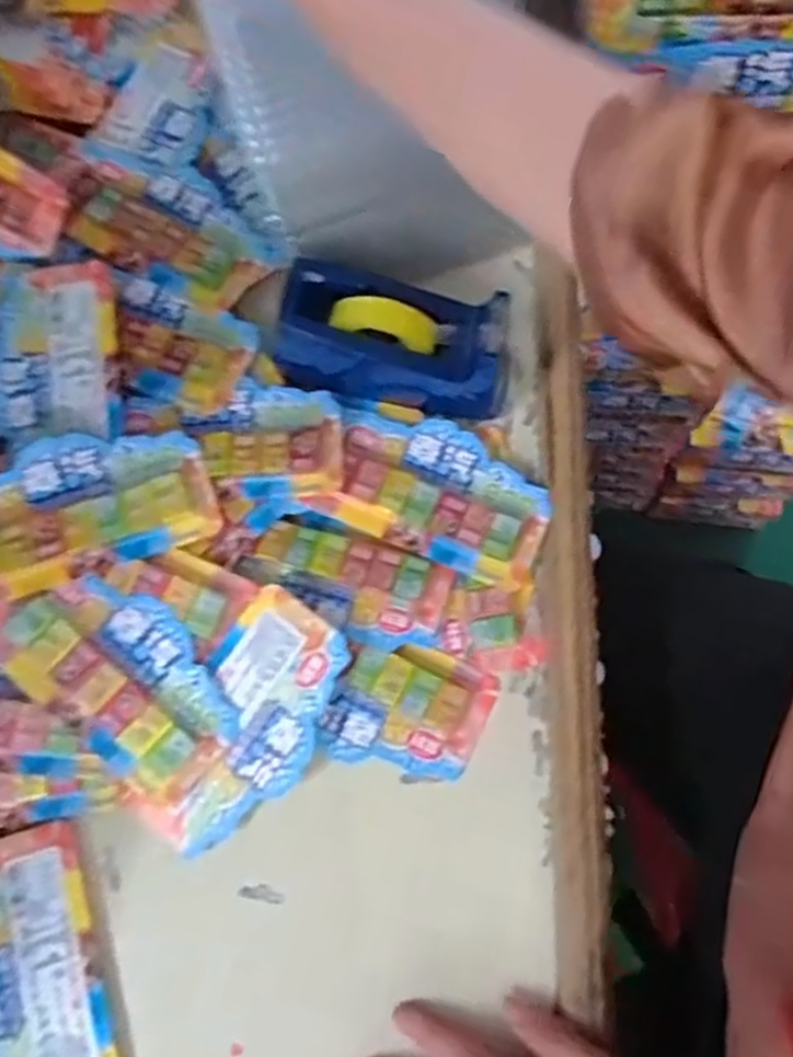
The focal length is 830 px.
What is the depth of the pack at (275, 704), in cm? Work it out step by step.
Edges: (287, 592), (191, 855)
Physical size ≈ 15.5 cm
Size in pixels = √((287 - 191)² + (855 - 592)²) = 280 px
Depth = focal length × physical size / size in pixels = 830 × 15.5 / 280 = 45.9 cm
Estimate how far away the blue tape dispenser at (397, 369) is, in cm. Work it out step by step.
Edges: (275, 322), (506, 365)
Physical size ≈ 13.6 cm
Size in pixels = √((506 - 275)² + (365 - 322)²) = 235 px
Depth = focal length × physical size / size in pixels = 830 × 13.6 / 235 = 48.0 cm
